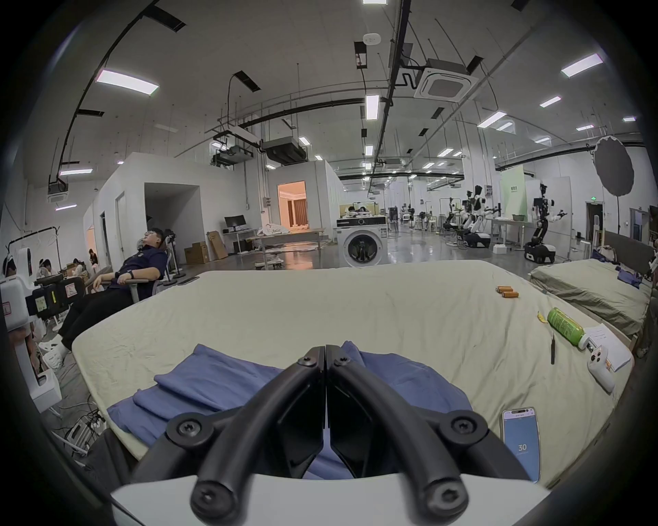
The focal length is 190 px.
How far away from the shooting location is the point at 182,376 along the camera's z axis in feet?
1.049

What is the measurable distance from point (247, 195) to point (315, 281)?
6969 millimetres

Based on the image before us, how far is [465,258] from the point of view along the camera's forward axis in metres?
3.230

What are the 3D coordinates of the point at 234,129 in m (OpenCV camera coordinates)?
(-2.400, -3.398, 3.785)

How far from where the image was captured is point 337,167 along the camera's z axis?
8.795 meters

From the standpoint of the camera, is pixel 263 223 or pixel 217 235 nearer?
pixel 217 235

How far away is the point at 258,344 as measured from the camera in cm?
47.3

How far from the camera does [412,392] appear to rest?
0.276 m

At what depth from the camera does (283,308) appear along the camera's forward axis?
2.242ft

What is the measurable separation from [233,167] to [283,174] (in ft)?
6.661

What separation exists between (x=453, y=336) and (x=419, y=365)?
0.502 feet

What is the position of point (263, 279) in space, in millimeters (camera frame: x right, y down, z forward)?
(-368, 92, 1044)

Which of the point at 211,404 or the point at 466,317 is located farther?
the point at 466,317

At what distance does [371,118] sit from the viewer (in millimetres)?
4019

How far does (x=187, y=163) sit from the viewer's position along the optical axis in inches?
165.48

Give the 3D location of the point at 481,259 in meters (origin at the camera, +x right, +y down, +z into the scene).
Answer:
(2.960, -0.087, 3.034)

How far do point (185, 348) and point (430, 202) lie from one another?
361.07 inches

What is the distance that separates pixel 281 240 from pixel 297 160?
5.560 meters

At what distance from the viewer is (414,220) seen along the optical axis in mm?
7803

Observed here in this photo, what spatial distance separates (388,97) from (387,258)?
392.9 cm

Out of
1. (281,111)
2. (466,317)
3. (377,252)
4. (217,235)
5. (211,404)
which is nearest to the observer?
(211,404)

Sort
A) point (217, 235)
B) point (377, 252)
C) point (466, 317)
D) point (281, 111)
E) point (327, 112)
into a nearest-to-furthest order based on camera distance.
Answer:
point (466, 317)
point (377, 252)
point (281, 111)
point (217, 235)
point (327, 112)

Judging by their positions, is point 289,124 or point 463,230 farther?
point 289,124
